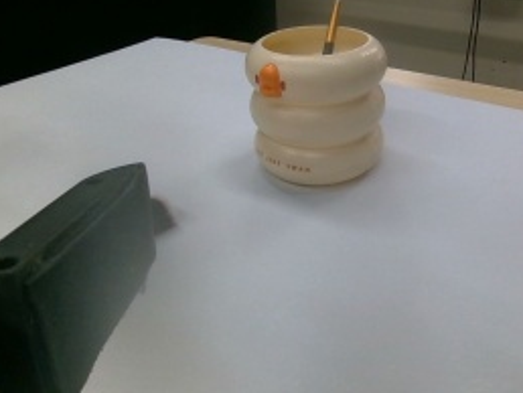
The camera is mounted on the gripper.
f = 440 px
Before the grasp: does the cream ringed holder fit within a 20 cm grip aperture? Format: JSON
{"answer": true}
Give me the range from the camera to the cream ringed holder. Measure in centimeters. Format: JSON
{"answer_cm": 29.3}
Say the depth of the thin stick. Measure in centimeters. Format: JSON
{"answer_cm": 34.6}
